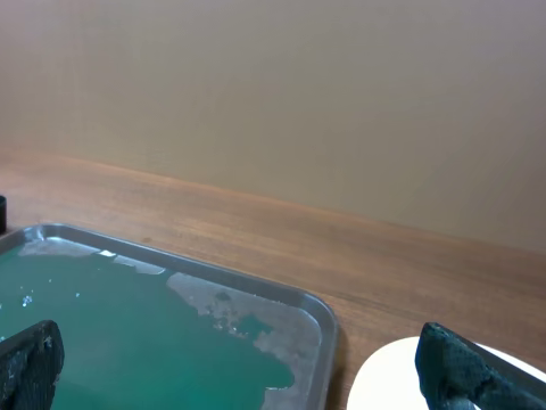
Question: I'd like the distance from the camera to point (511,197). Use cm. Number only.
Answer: 55.4

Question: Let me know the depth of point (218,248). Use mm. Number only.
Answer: 481

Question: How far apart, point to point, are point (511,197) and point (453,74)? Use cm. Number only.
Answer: 19.5

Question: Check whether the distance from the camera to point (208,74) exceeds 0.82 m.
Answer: no

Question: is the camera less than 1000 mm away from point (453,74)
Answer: yes

